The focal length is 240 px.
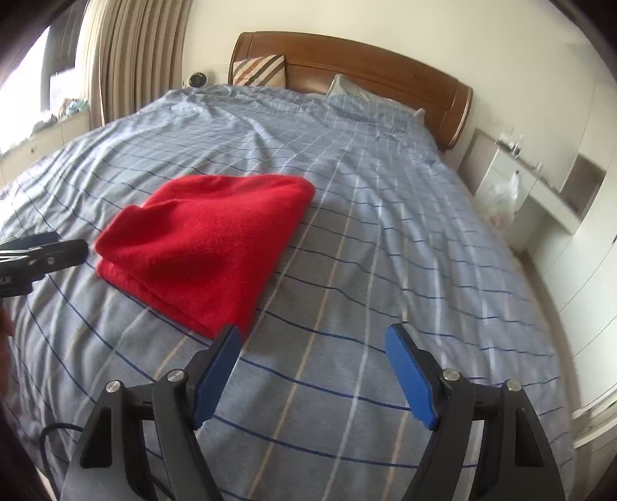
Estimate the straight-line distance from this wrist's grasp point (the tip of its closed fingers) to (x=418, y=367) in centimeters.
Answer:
6.7

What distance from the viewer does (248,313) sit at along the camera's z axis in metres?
0.186

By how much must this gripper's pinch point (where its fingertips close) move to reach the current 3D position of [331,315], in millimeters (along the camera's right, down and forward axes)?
(18, 12, 92)

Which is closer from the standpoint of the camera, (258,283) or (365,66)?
(258,283)

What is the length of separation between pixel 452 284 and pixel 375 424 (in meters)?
0.234

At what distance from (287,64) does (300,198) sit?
1644 mm

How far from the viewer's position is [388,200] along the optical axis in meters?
0.415

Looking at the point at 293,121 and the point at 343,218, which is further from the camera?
the point at 293,121

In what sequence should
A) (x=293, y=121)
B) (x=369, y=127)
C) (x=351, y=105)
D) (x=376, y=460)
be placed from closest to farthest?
(x=376, y=460) < (x=293, y=121) < (x=369, y=127) < (x=351, y=105)

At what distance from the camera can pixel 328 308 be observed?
8.91 inches

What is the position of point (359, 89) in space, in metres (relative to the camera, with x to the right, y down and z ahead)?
(0.301, -1.112, 1.187)

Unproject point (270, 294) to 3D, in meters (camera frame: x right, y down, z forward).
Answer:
(-0.039, 0.028, 0.222)

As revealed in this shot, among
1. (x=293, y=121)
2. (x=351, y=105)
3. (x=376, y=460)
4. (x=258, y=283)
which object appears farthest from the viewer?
(x=351, y=105)

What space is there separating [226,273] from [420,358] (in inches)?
6.35

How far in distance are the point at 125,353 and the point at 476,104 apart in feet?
7.015

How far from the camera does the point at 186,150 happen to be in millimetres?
430

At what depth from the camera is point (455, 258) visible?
0.339 metres

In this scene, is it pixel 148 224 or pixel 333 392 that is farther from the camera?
pixel 148 224

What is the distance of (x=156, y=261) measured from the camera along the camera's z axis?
0.176 metres

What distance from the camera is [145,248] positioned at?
7.17 inches

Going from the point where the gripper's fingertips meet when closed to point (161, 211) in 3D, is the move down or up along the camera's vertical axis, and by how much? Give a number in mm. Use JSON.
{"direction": "up", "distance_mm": 94}

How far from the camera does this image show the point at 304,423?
0.476 feet

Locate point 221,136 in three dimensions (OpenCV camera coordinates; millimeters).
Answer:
(-242, -346, 539)

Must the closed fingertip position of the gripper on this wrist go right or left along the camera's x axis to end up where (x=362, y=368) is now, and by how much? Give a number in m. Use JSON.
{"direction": "right", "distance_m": 0.043}

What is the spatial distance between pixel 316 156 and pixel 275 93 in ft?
2.910

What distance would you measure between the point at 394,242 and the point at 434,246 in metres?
0.076

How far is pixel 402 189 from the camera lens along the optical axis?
484 millimetres
